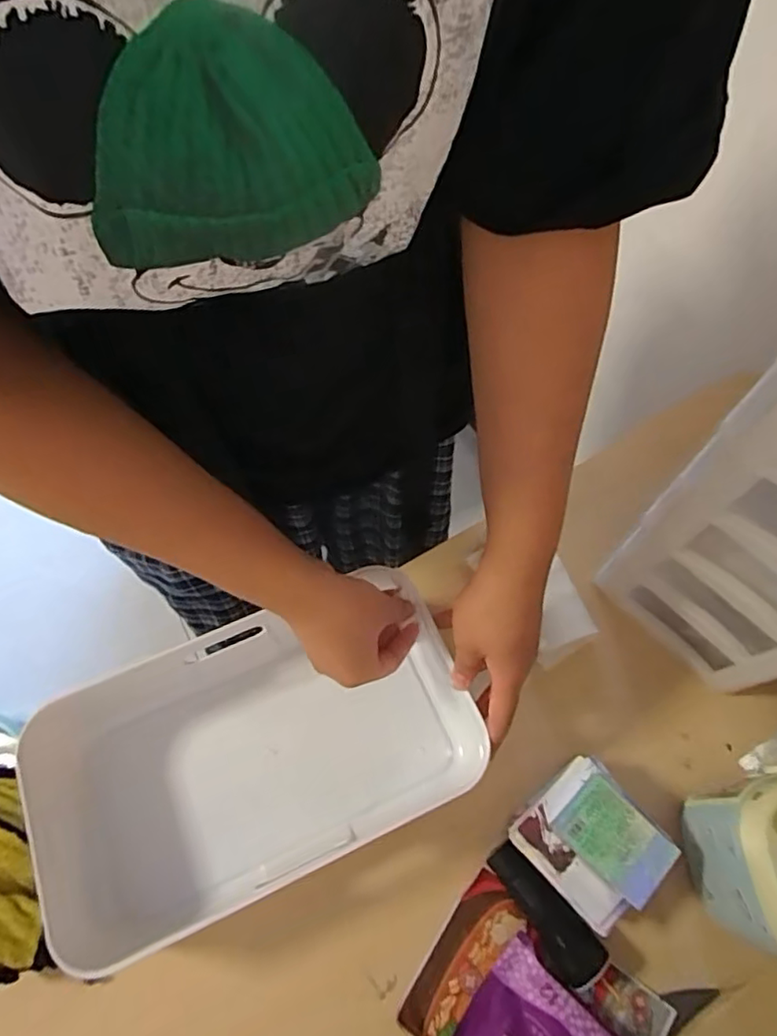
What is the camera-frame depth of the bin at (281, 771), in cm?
45.5
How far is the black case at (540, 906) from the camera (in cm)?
43.0
